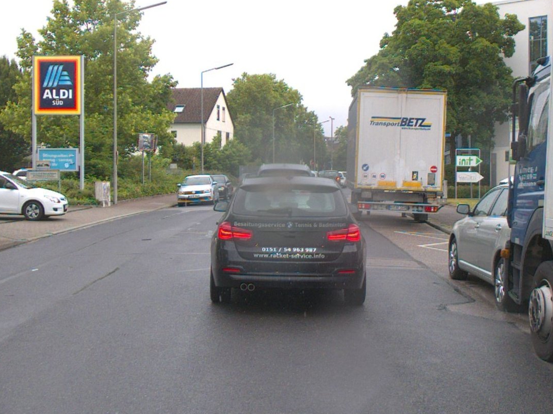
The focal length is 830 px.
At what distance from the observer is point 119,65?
46.2 m

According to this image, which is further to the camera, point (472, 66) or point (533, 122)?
point (472, 66)

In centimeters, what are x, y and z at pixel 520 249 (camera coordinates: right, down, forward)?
(240, 40, 815)

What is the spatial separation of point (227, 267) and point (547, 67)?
3.67 m

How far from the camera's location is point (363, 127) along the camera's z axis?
23.7m

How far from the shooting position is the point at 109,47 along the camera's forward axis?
150 ft

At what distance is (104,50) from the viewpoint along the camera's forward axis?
46.3 m

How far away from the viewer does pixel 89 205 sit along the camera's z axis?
34492mm

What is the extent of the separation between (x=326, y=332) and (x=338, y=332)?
11cm

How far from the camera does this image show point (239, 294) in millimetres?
8611

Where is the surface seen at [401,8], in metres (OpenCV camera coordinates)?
(8.55, -12.89, 55.76)

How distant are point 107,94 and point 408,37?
64.8 feet

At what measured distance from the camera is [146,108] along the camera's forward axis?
180ft

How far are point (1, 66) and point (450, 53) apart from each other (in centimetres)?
4322

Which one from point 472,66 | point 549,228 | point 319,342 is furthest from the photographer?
point 472,66

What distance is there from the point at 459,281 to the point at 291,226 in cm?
449

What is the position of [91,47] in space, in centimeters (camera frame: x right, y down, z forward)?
(-1037, -854, 4607)

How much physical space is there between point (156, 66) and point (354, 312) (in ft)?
134

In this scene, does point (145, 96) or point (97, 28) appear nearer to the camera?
point (97, 28)

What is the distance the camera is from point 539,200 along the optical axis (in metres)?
7.46

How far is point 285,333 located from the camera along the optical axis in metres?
7.85

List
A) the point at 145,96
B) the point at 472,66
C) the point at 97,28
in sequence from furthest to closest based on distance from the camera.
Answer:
the point at 472,66, the point at 145,96, the point at 97,28

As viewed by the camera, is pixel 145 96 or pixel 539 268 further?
pixel 145 96
